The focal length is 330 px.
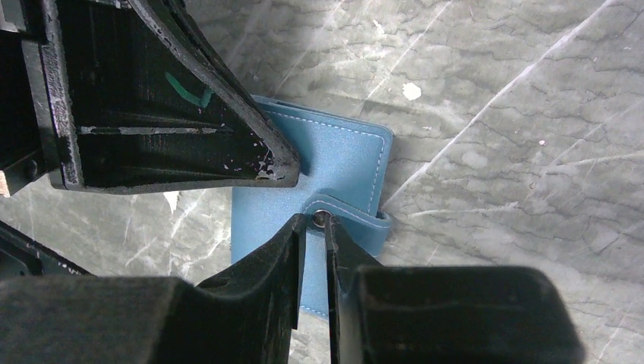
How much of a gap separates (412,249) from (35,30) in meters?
0.164

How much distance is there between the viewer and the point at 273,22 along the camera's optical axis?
150mm

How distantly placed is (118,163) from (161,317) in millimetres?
111

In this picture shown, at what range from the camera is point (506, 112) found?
131mm

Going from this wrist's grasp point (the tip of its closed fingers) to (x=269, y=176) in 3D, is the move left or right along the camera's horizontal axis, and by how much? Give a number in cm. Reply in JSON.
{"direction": "left", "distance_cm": 1.9}

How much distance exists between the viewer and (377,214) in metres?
0.162

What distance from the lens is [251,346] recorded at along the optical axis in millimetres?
60

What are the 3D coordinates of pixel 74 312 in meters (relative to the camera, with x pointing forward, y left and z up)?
(0.033, 0.025, -0.013)

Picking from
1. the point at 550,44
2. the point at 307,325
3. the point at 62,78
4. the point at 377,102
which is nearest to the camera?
the point at 62,78

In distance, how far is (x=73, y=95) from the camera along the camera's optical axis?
101 millimetres

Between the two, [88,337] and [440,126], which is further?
[440,126]

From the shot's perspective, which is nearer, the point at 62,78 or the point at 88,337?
the point at 88,337

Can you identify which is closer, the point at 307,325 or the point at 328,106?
the point at 328,106

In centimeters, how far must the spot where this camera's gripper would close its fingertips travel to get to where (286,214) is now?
2.2

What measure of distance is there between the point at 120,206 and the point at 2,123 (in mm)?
145

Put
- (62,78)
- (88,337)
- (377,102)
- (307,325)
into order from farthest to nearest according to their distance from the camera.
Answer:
(307,325)
(377,102)
(62,78)
(88,337)

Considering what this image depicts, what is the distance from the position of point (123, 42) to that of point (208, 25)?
6.4 cm

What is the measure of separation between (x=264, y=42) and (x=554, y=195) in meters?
0.144

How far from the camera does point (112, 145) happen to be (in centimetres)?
12.0

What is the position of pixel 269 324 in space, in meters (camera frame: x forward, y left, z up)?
(0.070, 0.013, -0.031)

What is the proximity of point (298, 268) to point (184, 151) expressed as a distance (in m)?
0.064

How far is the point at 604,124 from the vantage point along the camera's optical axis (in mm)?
121

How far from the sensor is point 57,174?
0.360 ft

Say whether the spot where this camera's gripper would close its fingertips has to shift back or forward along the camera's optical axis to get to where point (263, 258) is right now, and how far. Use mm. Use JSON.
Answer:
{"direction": "back", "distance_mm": 52}

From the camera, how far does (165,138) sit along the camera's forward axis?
0.408 feet

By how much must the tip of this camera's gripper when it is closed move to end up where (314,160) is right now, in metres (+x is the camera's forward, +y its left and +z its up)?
(0.002, 0.001, 0.028)

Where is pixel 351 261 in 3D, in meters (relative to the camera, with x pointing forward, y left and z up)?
(0.092, -0.006, -0.023)
